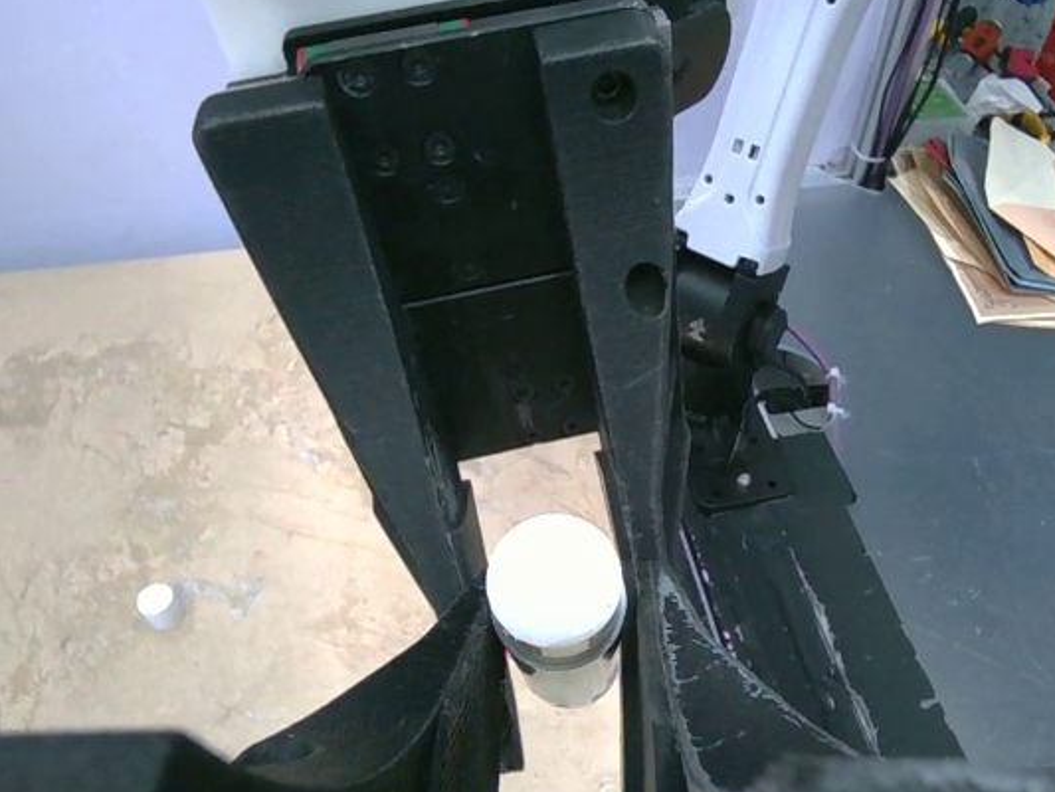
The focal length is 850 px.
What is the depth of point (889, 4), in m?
0.73
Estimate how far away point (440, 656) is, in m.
0.10
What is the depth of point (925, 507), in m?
0.59
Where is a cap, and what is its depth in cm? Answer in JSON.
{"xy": [557, 575], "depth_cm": 11.0}
